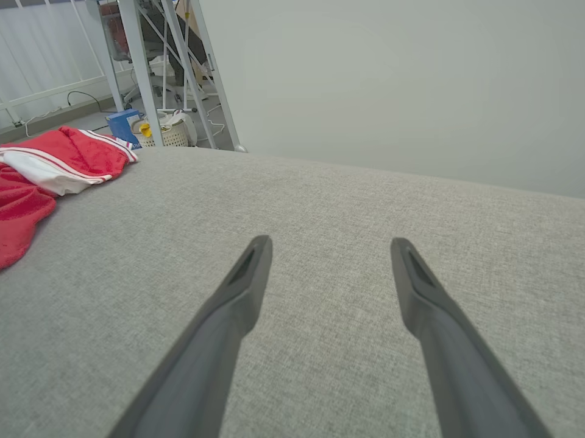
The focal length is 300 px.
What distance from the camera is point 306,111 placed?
554mm

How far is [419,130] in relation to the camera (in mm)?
441

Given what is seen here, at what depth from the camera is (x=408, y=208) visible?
220 mm

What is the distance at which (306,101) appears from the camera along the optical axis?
54.2cm

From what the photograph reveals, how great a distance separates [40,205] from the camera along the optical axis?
1.020 ft

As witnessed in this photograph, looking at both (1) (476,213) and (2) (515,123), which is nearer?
(1) (476,213)

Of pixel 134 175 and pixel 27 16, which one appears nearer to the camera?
pixel 134 175

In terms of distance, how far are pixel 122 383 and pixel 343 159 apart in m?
0.487

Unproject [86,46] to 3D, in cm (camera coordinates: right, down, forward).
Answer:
(-156.1, -131.1, 234.4)

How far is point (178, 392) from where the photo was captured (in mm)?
60

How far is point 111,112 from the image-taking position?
2.330 metres

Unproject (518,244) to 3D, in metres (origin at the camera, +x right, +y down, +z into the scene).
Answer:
(0.141, 0.016, 0.173)

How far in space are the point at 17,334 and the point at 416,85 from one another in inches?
19.01

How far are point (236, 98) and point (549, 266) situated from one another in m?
0.625

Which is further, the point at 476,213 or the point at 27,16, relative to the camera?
the point at 27,16

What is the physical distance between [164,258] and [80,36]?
2.919 meters

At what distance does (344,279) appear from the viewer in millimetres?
171
